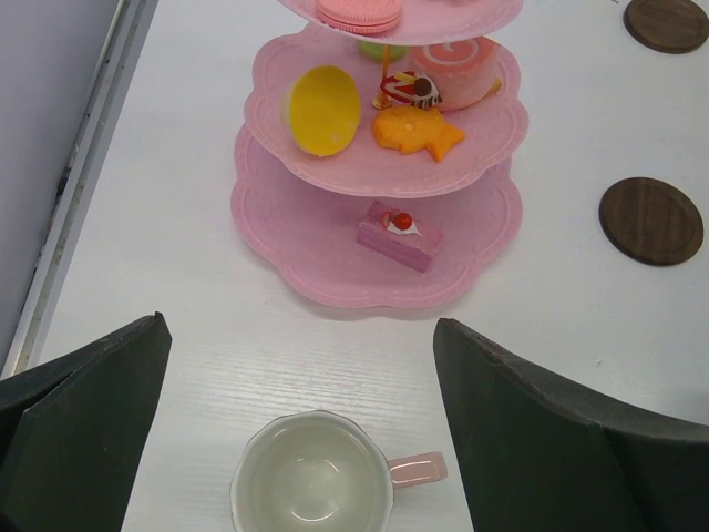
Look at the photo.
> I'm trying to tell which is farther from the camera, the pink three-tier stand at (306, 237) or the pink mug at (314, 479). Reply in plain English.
Given the pink three-tier stand at (306, 237) and the pink mug at (314, 479), the farther one from the lens is the pink three-tier stand.
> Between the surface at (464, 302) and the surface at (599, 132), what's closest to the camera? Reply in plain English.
In this photo, of the surface at (464, 302) and the surface at (599, 132), the one closer to the camera is the surface at (464, 302).
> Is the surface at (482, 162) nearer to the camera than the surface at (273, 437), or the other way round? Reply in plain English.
Comparing the surface at (273, 437) and the surface at (482, 162), the smaller distance from the camera belongs to the surface at (273, 437).
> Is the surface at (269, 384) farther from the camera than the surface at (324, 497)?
Yes.
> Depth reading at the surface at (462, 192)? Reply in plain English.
From where the picture was taken, the surface at (462, 192) is about 17.7 inches away.
